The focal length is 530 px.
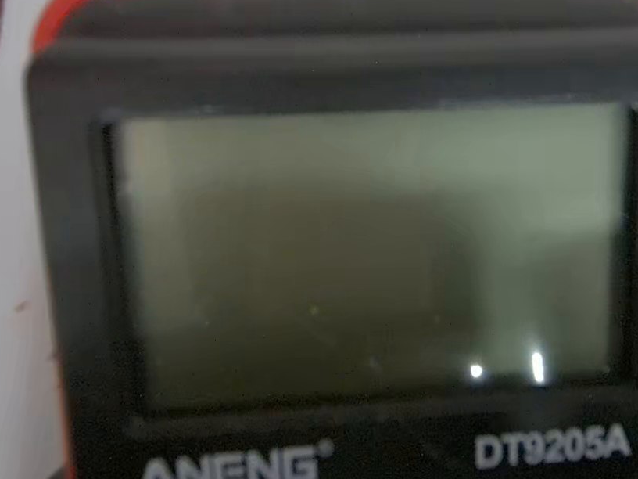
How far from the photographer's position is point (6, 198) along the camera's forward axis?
3.94 inches

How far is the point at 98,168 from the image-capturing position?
5.7cm

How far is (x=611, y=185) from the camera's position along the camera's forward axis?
0.05 meters

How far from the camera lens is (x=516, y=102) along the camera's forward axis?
0.169ft

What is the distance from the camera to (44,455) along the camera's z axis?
10.3cm

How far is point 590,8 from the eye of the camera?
0.170 feet
